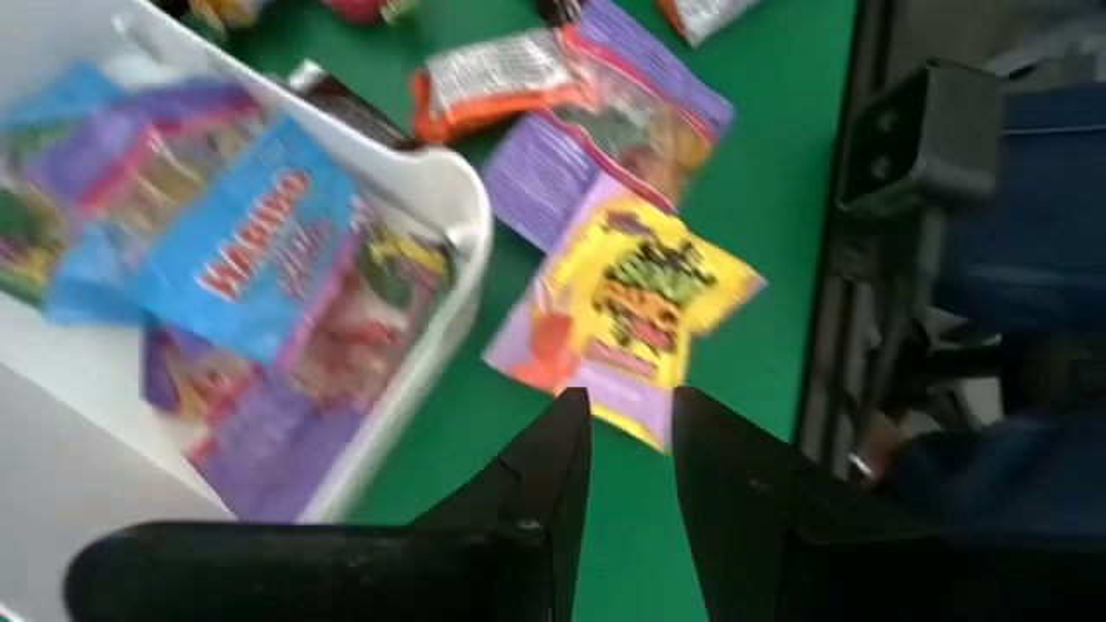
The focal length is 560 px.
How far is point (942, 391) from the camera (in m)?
0.835
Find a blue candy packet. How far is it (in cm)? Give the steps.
Position in the image: (235, 282)
Endpoints: (199, 335), (332, 158)
Size in pixels = √((332 − 199)² + (335 − 158)²) = 221 px
Physical size ≈ 6.9 cm
Depth = focal length × physical size ÷ size in pixels = 560 × 6.9 ÷ 221 = 17.5 cm
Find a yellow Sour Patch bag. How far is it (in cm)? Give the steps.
Position in the image: (635, 287)
Endpoints: (543, 266), (689, 355)
Size in pixels = √((689 − 543)² + (355 − 266)²) = 171 px
Physical size ≈ 6.0 cm
Depth = focal length × physical size ÷ size in pixels = 560 × 6.0 ÷ 171 = 19.6 cm
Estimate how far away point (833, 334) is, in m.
0.219
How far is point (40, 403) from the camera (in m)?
0.189
